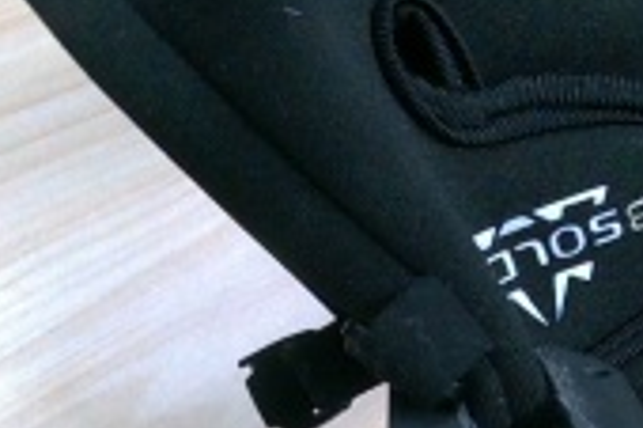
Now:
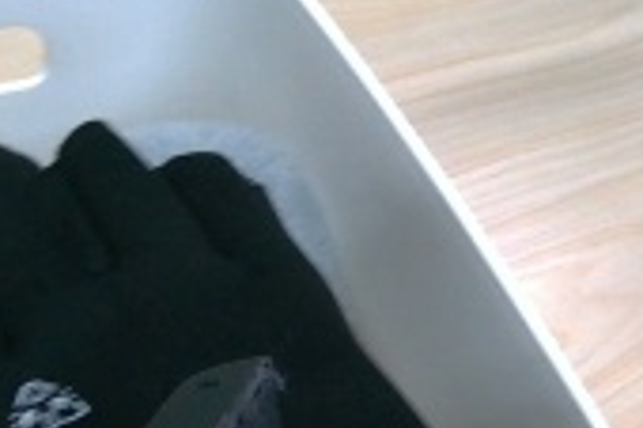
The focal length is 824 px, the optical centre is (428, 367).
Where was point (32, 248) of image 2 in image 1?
out of view
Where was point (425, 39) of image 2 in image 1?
out of view
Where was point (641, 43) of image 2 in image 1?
hidden
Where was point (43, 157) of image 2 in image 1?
out of view
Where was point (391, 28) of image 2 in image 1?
out of view
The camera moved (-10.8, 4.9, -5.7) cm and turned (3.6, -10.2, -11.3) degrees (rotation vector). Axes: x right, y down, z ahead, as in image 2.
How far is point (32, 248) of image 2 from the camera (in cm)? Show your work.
Match in image 1: out of view, so can't triangulate
Depth by eye ≈ 18.4 cm
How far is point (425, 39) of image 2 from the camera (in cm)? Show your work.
Match in image 1: out of view, so can't triangulate
Depth by eye ≈ 36.6 cm
